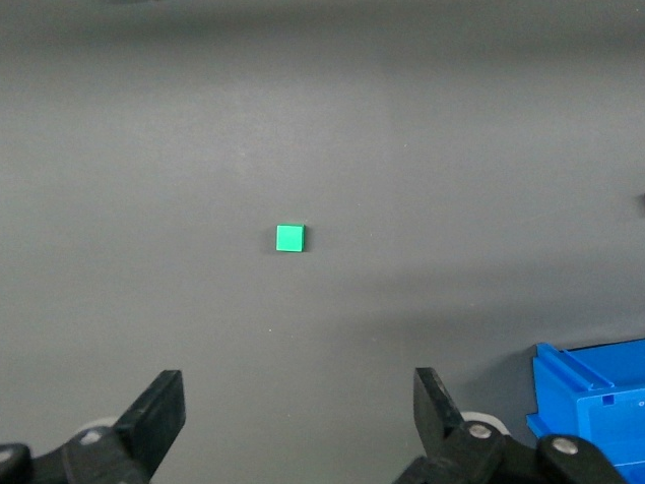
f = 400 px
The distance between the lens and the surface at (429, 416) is 12.9cm.
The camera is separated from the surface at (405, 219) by 57.5cm.
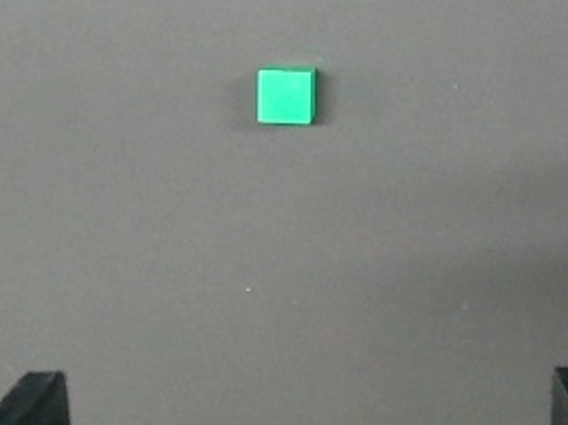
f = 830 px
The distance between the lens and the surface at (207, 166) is 60.2cm.
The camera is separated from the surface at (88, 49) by 59.1cm.
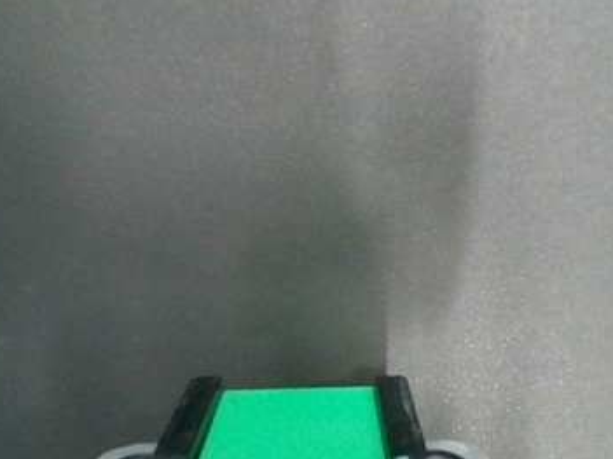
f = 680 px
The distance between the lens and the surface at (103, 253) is 16.6cm.
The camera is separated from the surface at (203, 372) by 17.2cm.
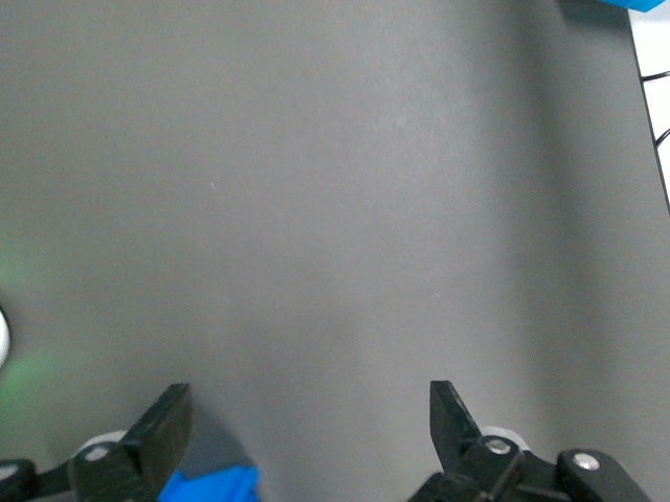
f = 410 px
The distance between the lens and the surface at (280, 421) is 57.9cm.
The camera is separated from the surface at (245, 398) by 58.1cm.
